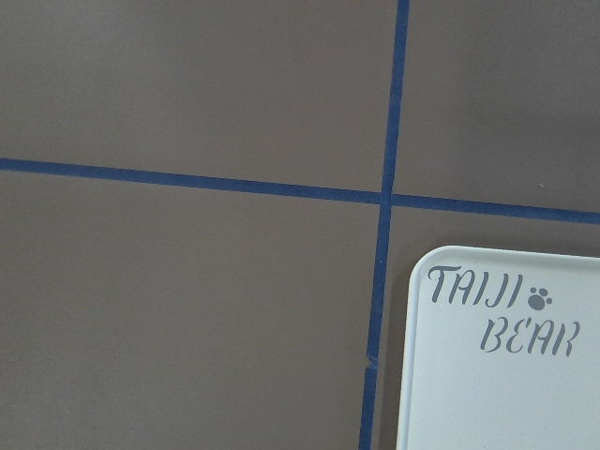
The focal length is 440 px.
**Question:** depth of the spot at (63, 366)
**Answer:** Approx. 36.2 cm

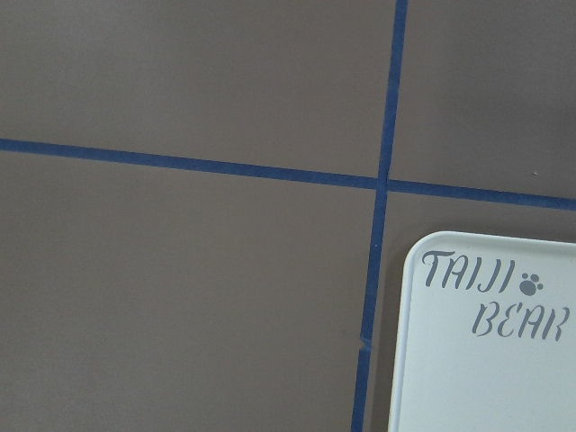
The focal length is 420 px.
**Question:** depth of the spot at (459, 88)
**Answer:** Approx. 35.3 cm

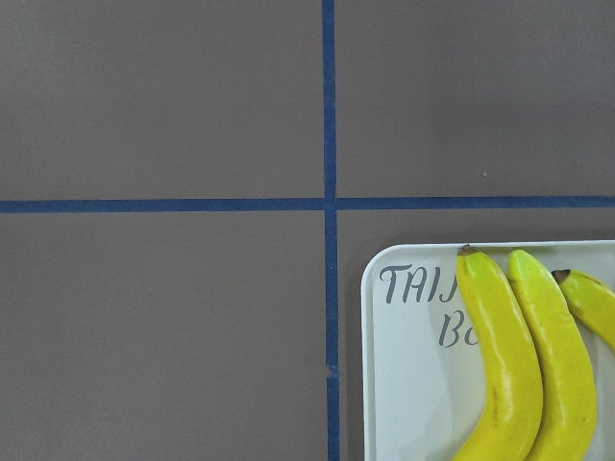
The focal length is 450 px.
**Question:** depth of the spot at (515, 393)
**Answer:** Approx. 33.2 cm

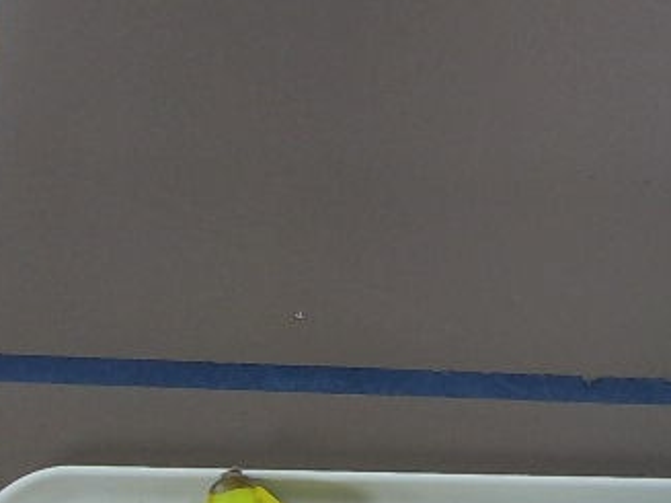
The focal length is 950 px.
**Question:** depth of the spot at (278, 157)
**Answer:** Approx. 36.8 cm

